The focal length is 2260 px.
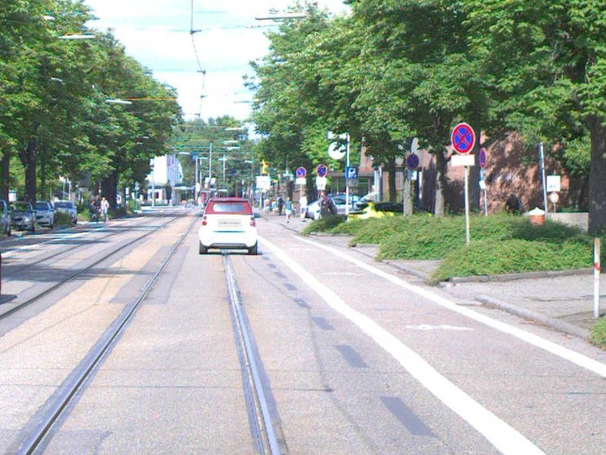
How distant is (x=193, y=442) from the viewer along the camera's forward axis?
13900 millimetres

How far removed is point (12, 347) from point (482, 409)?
23.8ft

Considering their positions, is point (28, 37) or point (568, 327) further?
point (28, 37)

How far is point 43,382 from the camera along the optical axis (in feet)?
60.3

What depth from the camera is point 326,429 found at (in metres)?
14.9

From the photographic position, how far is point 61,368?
782 inches

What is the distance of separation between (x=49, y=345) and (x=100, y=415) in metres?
7.28

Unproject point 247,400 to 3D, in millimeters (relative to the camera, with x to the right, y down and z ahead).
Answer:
(-412, 1280, 16892)

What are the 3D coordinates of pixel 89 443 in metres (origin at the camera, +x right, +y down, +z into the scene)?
(-1.31, 1.31, 13.81)

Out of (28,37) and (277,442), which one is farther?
(28,37)

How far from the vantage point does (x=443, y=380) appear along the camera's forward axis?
764 inches

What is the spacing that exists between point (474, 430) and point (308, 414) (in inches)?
52.9

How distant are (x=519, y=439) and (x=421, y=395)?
3.40 m

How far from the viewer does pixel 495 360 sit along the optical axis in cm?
2193

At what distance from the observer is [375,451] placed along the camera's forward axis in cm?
1362

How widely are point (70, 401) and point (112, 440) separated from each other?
266 cm

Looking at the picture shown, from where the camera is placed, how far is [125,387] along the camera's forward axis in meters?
18.0

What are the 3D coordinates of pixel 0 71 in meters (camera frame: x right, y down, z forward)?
(-10.40, -5.33, 77.62)

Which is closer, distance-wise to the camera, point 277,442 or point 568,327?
point 277,442

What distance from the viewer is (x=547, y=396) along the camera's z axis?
18.0 metres

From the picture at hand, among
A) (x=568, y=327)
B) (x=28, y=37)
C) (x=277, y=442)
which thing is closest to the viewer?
(x=277, y=442)

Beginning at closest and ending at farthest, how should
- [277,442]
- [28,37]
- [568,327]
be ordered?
[277,442]
[568,327]
[28,37]

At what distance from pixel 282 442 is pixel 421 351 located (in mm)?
8416
